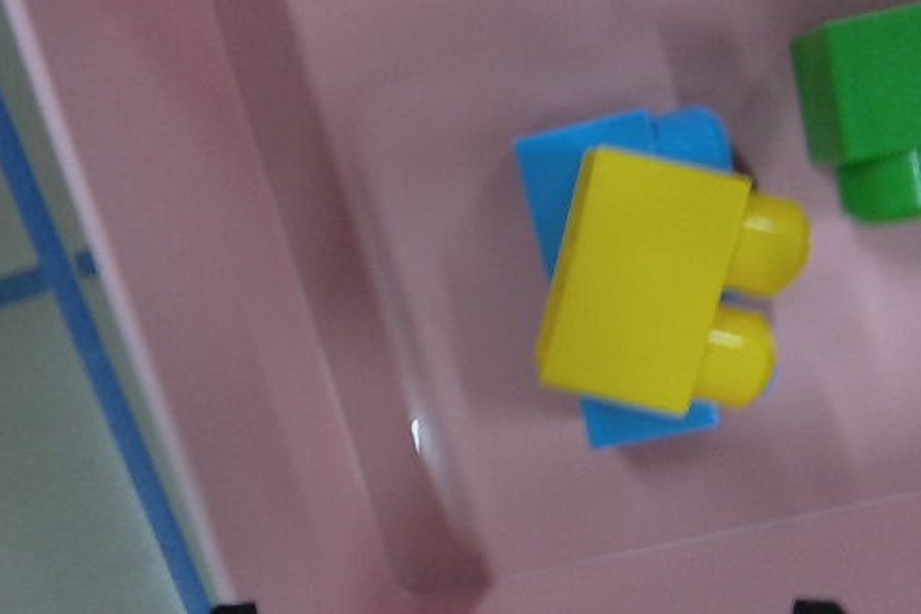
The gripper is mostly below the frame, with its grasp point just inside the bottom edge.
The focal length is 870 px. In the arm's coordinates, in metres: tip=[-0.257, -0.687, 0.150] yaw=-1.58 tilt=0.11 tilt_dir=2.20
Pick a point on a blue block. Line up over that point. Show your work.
Blue block: pixel (691, 137)
Spot straight below the gripper: (534, 389)
Gap right in the image ≈ 0.046 m
Gap up in the image ≈ 0.087 m
Image right, in the arm's axes = (cos(yaw), sin(yaw)) = (cos(-1.58), sin(-1.58)) = (-0.009, -1.000)
Image up, in the arm's axes = (-sin(yaw), cos(yaw)) = (1.000, -0.009)
Move = gap right * image right + gap up * image up = 0.046 * (-0.009, -1.000) + 0.087 * (1.000, -0.009) = (0.087, -0.047) m
Goal = tip + move = (-0.257, -0.687) + (0.087, -0.047) = (-0.170, -0.734) m
Distance to move = sqrt(0.087^2 + (-0.047)^2) = 0.099 m
Already lined up (within 0.02 m)? 0.099 >= 0.02, so no
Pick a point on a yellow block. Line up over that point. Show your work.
Yellow block: pixel (663, 233)
Spot straight below the gripper: (534, 389)
Gap right in the image ≈ 0.034 m
Gap up in the image ≈ 0.062 m
Image right, in the arm's axes = (cos(yaw), sin(yaw)) = (cos(-1.58), sin(-1.58)) = (-0.009, -1.000)
Image up, in the arm's axes = (-sin(yaw), cos(yaw)) = (1.000, -0.009)
Move = gap right * image right + gap up * image up = 0.034 * (-0.009, -1.000) + 0.062 * (1.000, -0.009) = (0.062, -0.035) m
Goal = tip + move = (-0.257, -0.687) + (0.062, -0.035) = (-0.195, -0.722) m
Distance to move = sqrt(0.062^2 + (-0.035)^2) = 0.071 m
Already lined up (within 0.02 m)? 0.071 >= 0.02, so no
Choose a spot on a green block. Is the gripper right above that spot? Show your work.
Green block: pixel (908, 90)
Spot straight below the gripper: (534, 389)
Gap right in the image ≈ 0.102 m
Gap up in the image ≈ 0.100 m
Image right, in the arm's axes = (cos(yaw), sin(yaw)) = (cos(-1.58), sin(-1.58)) = (-0.009, -1.000)
Image up, in the arm's axes = (-sin(yaw), cos(yaw)) = (1.000, -0.009)
Move = gap right * image right + gap up * image up = 0.102 * (-0.009, -1.000) + 0.100 * (1.000, -0.009) = (0.099, -0.103) m
Goal = tip + move = (-0.257, -0.687) + (0.099, -0.103) = (-0.158, -0.790) m
Distance to move = sqrt(0.099^2 + (-0.103)^2) = 0.143 m
Lined up (within 0.02 m)? 0.143 >= 0.02, so no
